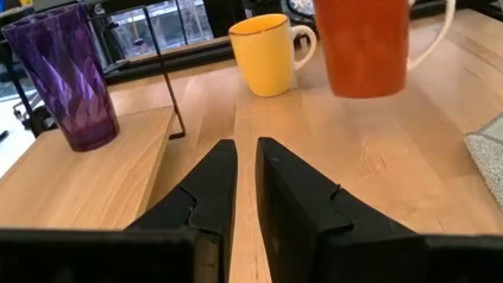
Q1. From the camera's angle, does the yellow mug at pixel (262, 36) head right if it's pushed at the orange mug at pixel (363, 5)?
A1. yes

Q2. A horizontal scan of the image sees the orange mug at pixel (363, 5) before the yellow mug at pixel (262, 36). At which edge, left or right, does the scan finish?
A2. left

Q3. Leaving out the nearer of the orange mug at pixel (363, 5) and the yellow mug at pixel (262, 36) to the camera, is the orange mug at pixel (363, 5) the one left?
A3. no

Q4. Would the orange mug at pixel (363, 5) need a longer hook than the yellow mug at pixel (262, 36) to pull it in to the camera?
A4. no

